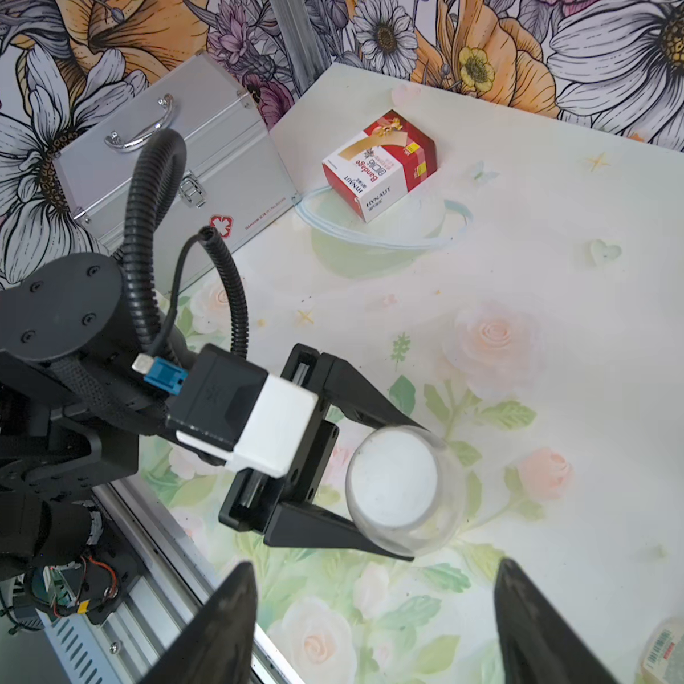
Are my finger tips less than 3.7 centimetres off from the white bottle cap at (394, 476)?
A: Yes
B: No
-> B: No
